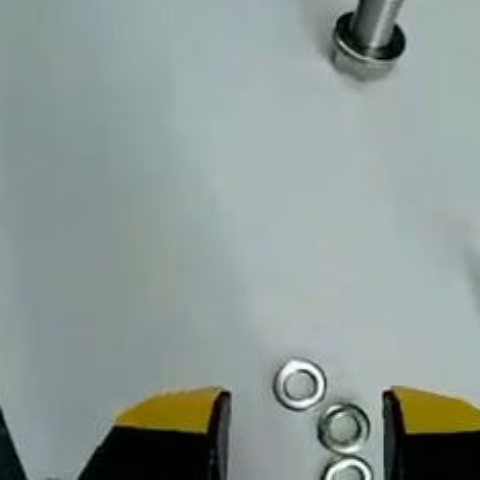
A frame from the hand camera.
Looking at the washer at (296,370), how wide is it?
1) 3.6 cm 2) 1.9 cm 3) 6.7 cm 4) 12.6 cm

2) 1.9 cm

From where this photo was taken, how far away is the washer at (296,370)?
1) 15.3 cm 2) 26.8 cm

1) 15.3 cm

